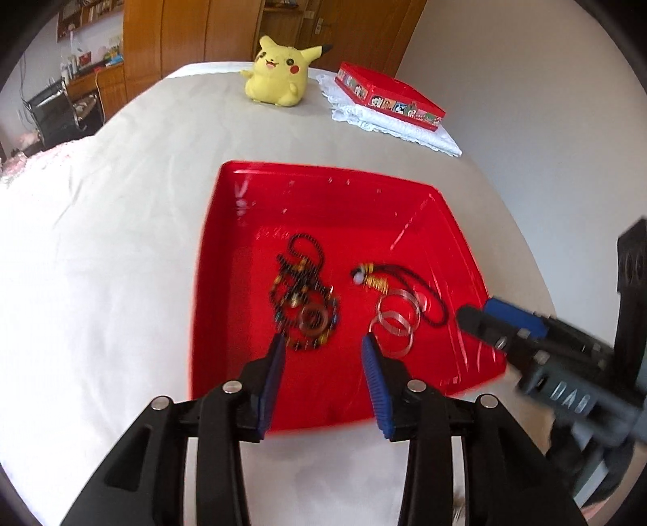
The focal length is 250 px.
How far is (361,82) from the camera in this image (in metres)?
0.443

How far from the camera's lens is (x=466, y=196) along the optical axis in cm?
42.4

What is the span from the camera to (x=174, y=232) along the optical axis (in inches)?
9.09

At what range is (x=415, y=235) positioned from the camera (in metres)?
0.311

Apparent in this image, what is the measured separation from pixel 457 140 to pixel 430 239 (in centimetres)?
140.6

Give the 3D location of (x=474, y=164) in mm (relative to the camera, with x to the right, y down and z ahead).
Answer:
(423, -311, 551)

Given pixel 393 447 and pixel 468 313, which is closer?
pixel 468 313

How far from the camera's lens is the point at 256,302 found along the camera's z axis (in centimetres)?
21.8

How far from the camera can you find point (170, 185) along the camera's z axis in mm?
261

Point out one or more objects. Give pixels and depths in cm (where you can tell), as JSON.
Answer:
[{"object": "red tray", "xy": [227, 251], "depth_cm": 22.9}, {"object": "folded white cloth", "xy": [409, 129], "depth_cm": 46.6}, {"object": "red decorated box", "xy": [387, 94], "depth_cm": 43.5}, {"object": "dark beaded necklace", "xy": [301, 283]}, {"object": "dark cord necklace", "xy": [420, 278]}, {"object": "yellow Pikachu plush", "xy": [277, 73], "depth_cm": 34.6}]

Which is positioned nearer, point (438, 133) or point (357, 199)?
point (357, 199)

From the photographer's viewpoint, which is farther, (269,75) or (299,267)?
(269,75)

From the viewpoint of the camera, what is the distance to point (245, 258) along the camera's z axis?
0.779ft

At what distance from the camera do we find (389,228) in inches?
12.05

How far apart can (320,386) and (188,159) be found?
337mm

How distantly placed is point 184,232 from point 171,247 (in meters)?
0.023

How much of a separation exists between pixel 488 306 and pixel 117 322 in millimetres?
326

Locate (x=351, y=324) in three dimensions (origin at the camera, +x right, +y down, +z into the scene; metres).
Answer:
(0.026, 0.046, 0.229)
